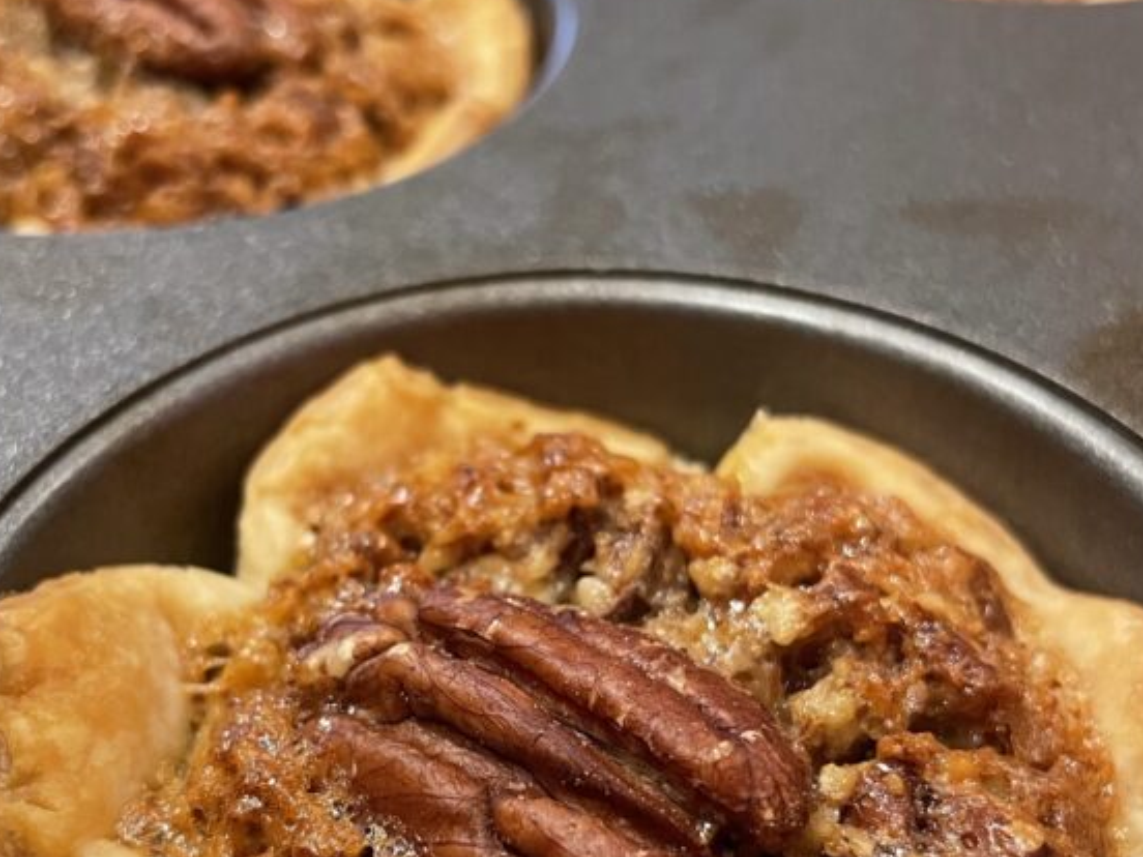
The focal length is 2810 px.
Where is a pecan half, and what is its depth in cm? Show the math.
Location: (560, 771)
Endpoints: (315, 636), (769, 849)
Size in pixels = sqrt((769 - 315)**2 + (849 - 636)**2) = 501 px
Physical size ~ 2.5 cm
Distance from the camera = focal length * physical size / size in pixels = 2810 * 2.5 / 501 = 14.0 cm
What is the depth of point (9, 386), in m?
0.164
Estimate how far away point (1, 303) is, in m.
0.171
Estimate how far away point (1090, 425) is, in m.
0.163
